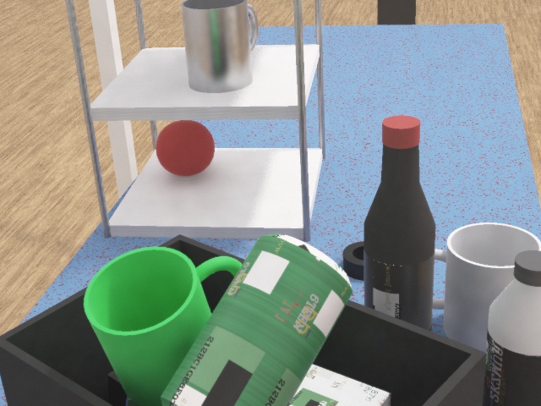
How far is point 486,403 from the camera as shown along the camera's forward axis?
0.66 meters

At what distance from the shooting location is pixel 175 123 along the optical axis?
3.571 ft

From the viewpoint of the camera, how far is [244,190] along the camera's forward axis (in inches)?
41.77

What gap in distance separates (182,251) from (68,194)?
6.170 feet

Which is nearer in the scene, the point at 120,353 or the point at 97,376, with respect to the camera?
the point at 120,353

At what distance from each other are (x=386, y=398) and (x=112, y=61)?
1378 millimetres

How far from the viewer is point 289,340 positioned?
0.51 meters

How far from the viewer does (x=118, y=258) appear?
586 millimetres

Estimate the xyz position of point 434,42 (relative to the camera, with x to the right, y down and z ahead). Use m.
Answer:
(0.332, -0.324, 1.667)

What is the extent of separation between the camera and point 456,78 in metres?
1.46

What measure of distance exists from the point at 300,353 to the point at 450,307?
294 millimetres

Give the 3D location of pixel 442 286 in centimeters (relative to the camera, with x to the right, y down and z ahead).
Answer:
(18.0, 8.7, 86.4)

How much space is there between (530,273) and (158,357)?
0.889 feet

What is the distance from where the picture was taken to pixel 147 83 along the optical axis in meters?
1.00

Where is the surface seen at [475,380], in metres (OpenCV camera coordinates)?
(0.140, 0.121, 0.564)

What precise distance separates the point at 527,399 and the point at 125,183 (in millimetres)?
1450

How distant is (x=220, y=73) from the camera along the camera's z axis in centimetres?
93.7

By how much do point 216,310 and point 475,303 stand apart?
0.30m

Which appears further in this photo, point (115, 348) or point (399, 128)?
point (399, 128)

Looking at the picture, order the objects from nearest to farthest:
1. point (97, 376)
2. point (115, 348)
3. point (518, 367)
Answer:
1. point (115, 348)
2. point (518, 367)
3. point (97, 376)

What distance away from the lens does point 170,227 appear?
0.98 m

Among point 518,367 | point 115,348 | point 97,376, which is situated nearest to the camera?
point 115,348
